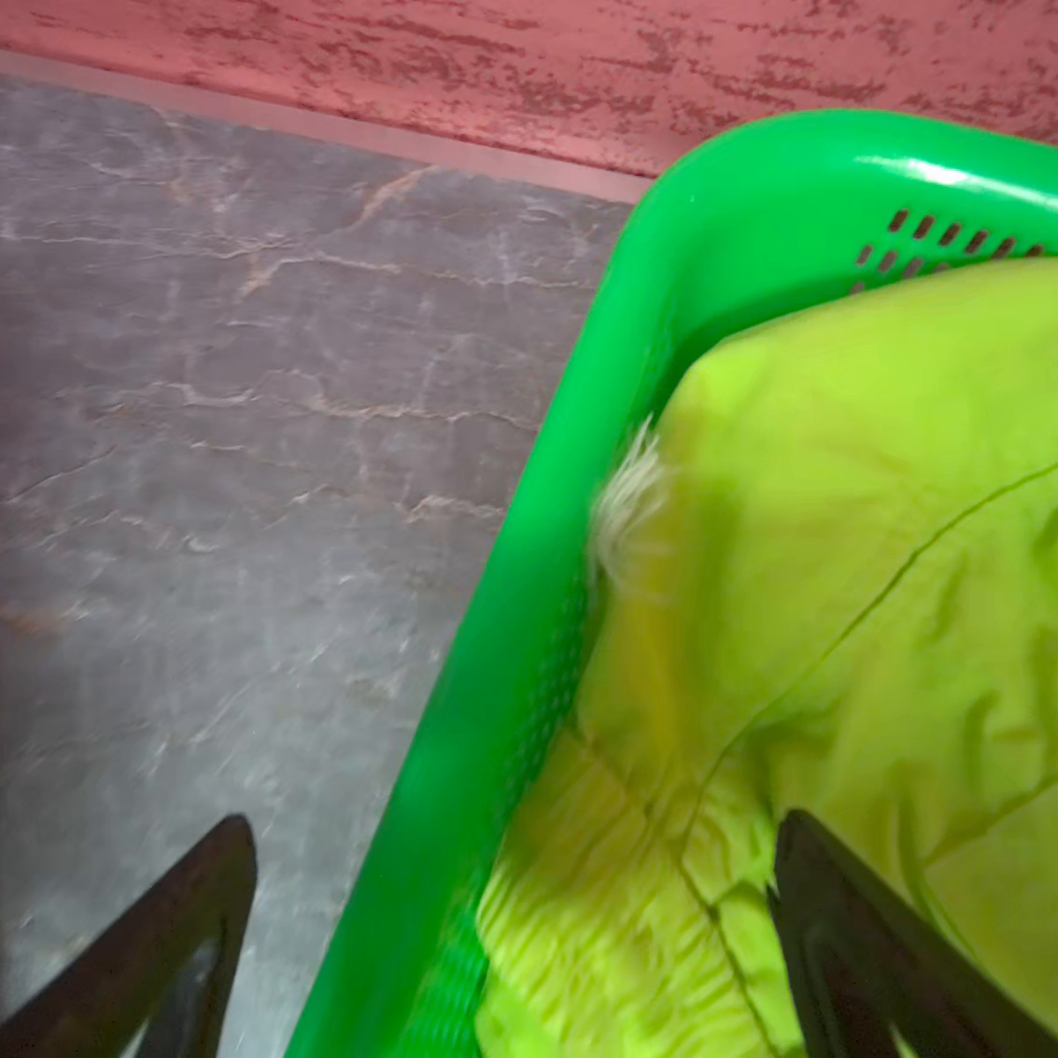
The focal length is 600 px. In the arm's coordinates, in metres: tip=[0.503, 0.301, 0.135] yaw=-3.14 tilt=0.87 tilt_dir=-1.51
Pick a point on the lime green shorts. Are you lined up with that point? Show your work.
Lime green shorts: at (996, 548)
Going straight down, the gripper lands at: (511, 832)
Error right in the image ≈ 0.135 m
Error up in the image ≈ 0.065 m
Image right, in the arm's axes = (cos(yaw), sin(yaw)) = (cos(-3.14), sin(-3.14)) = (-1.000, -0.002)
Image up, in the arm's axes = (-sin(yaw), cos(yaw)) = (0.002, -1.000)
Move = error right × image right + error up × image up = 0.135 × (-1.000, -0.002) + 0.065 × (0.002, -1.000) = (-0.135, -0.065) m
Target = tip + move = (0.503, 0.301) + (-0.135, -0.065) = (0.368, 0.236) m
Length of the move = √((-0.135)² + (-0.065)²) = 0.150 m
Lined up (within 0.02 m)? 0.150 ≥ 0.02, so no
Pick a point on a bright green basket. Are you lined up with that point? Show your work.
Bright green basket: at (812, 163)
Going straight down, the gripper lands at: (511, 832)
Error right in the image ≈ 0.089 m
Error up in the image ≈ 0.161 m
Image right, in the arm's axes = (cos(yaw), sin(yaw)) = (cos(-3.14), sin(-3.14)) = (-1.000, -0.002)
Image up, in the arm's axes = (-sin(yaw), cos(yaw)) = (0.002, -1.000)
Move = error right × image right + error up × image up = 0.089 × (-1.000, -0.002) + 0.161 × (0.002, -1.000) = (-0.089, -0.161) m
Target = tip + move = (0.503, 0.301) + (-0.089, -0.161) = (0.414, 0.140) m
Length of the move = √((-0.089)² + (-0.161)²) = 0.184 m
Lined up (within 0.02 m)? 0.184 ≥ 0.02, so no
